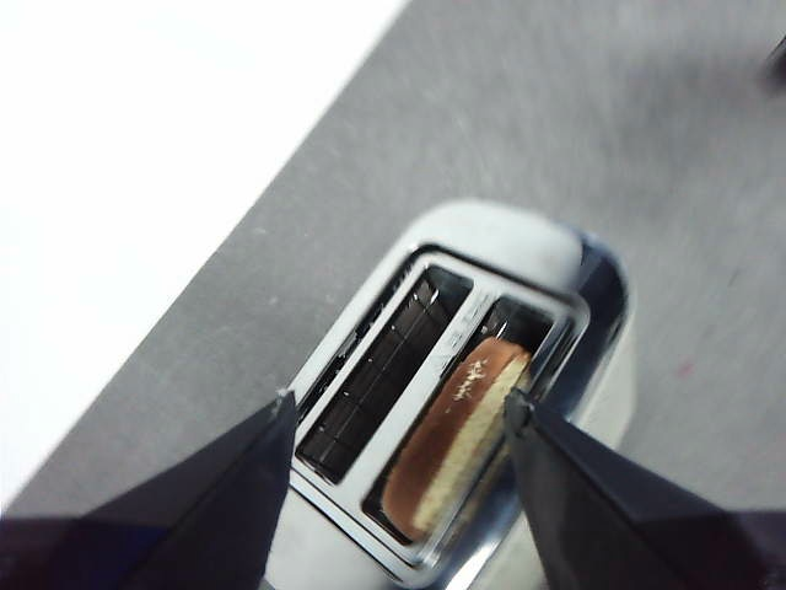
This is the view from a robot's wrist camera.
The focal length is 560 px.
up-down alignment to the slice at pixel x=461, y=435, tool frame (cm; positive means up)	-7.0
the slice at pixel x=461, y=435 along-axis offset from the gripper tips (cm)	10.0
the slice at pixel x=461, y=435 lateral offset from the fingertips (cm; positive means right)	2.4
